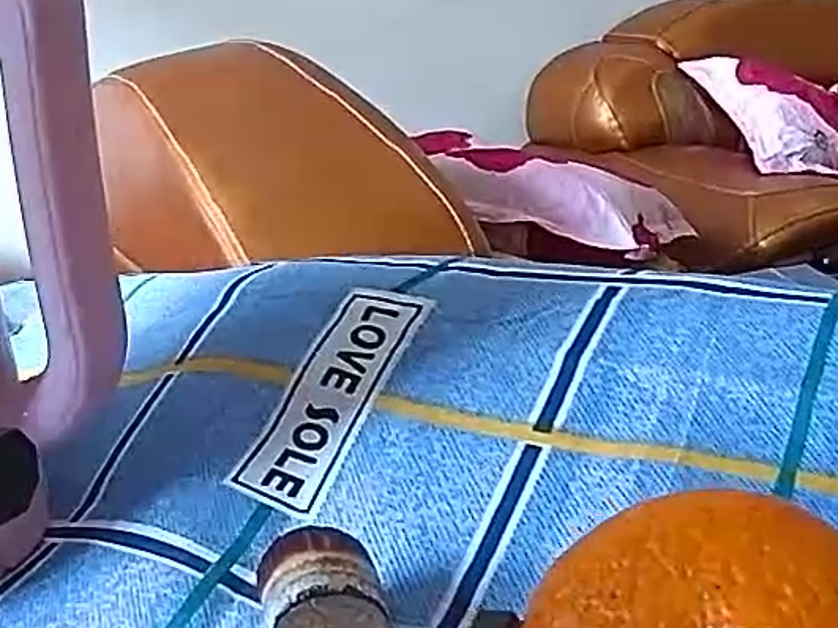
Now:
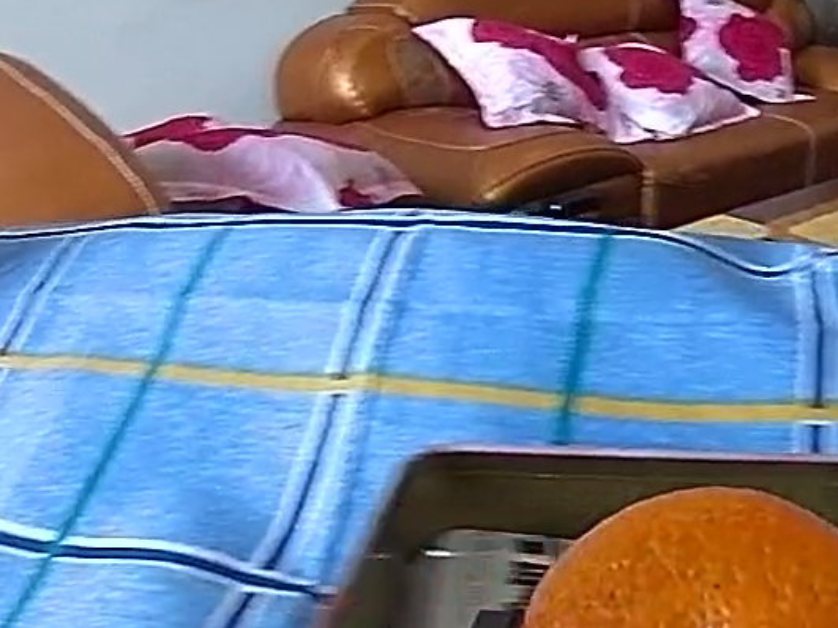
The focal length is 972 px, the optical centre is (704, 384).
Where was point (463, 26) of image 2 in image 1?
[728, 65]
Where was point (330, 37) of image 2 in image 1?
[589, 63]
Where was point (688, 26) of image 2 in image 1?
out of view
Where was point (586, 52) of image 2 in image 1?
out of view
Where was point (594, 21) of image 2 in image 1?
out of view
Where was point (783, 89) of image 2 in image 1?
out of view
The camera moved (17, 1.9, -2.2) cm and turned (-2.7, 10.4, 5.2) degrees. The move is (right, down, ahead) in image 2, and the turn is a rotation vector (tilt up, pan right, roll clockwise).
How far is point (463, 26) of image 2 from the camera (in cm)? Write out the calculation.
In image 1: (728, 65)
Lens distortion: too large to triangulate
Depth ≈ 220.7 cm
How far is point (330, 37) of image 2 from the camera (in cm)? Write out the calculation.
In image 1: (589, 63)
Lens distortion: too large to triangulate
Depth ≈ 223.6 cm
